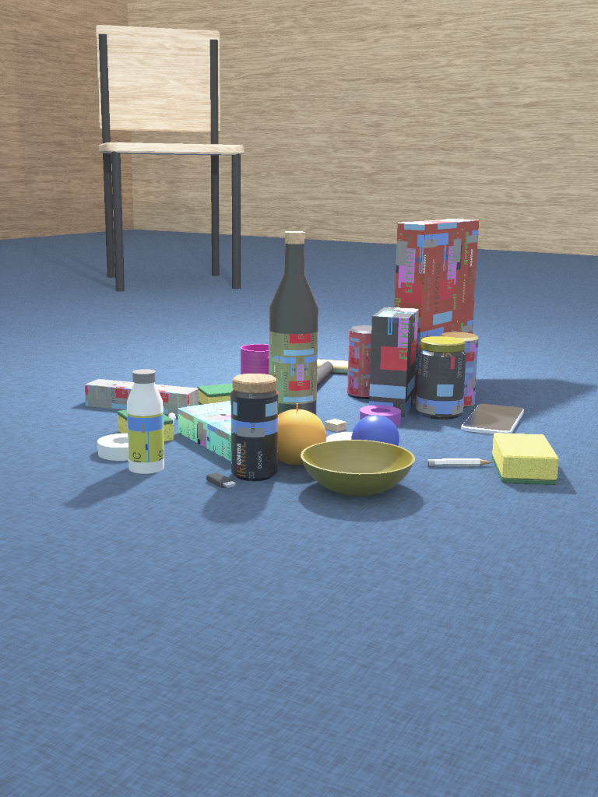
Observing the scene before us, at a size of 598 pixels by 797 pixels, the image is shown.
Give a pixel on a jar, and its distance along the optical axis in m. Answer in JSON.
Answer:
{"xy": [441, 377], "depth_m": 1.506}

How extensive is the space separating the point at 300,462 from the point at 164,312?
1.409 meters

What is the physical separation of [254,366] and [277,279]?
5.667 feet

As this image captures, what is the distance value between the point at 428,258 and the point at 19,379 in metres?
0.795

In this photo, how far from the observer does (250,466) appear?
1.207m

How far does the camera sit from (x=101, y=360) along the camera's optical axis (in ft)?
6.380

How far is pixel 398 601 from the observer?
88.7cm

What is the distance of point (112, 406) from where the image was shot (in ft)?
5.124

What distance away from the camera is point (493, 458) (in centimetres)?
131.3

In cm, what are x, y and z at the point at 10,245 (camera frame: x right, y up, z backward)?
(-140.7, 74.6, -456.6)

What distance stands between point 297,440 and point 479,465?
25.7cm

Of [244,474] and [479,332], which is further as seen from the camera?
[479,332]

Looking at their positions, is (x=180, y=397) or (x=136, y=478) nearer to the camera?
(x=136, y=478)

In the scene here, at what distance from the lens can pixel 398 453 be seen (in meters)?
1.227

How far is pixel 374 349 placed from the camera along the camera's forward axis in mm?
1528

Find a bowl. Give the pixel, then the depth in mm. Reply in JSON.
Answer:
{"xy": [357, 462], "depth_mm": 1248}

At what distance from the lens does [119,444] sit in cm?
130.2

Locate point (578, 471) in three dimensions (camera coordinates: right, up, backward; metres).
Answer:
(0.381, -0.099, -1.276)
